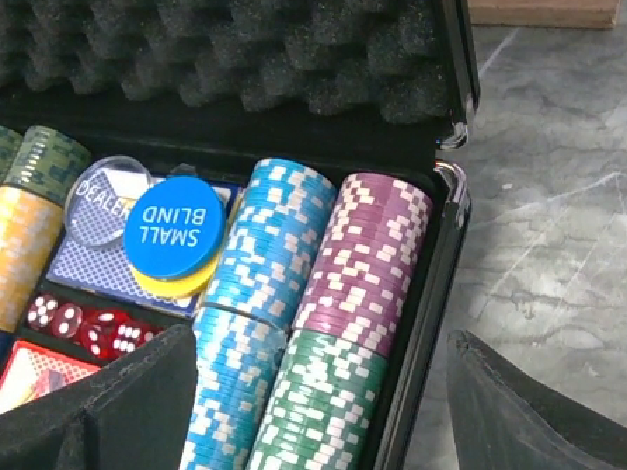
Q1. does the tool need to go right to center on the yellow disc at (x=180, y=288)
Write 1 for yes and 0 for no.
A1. 0

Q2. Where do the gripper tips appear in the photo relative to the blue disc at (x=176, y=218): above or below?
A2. below

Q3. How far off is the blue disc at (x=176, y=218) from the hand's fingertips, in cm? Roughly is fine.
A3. ~15 cm

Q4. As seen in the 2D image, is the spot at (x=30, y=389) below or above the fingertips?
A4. below

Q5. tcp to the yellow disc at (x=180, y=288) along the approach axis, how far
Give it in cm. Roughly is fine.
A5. ~8 cm

